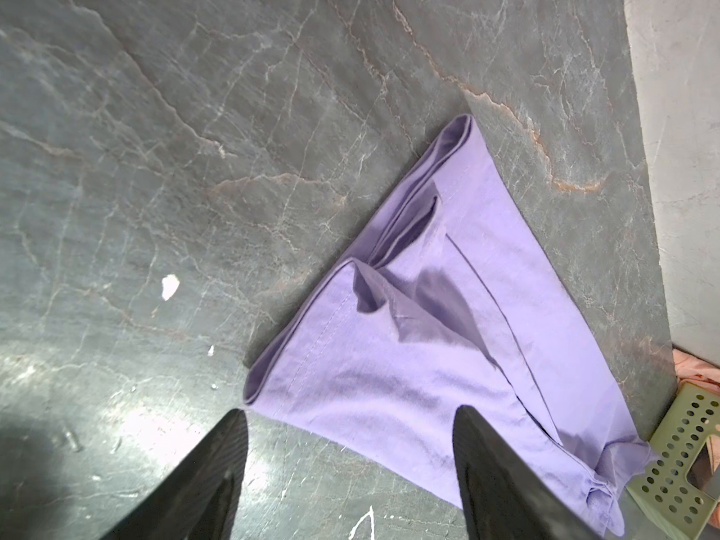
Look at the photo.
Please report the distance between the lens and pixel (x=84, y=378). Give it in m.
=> ~0.119 meters
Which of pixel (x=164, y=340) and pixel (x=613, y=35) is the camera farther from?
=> pixel (x=613, y=35)
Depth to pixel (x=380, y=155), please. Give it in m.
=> ~0.156 meters
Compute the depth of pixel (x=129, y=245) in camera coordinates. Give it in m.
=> ~0.115 meters
